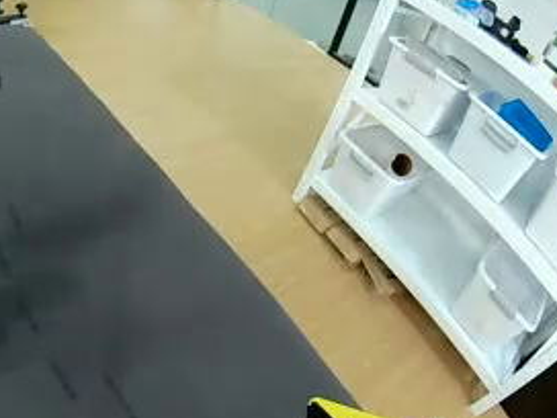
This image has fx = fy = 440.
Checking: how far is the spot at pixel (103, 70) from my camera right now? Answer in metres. 2.00
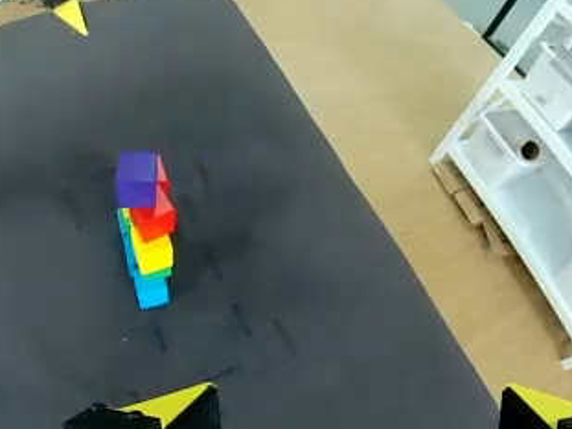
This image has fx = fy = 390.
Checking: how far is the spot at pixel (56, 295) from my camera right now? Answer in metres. 0.35
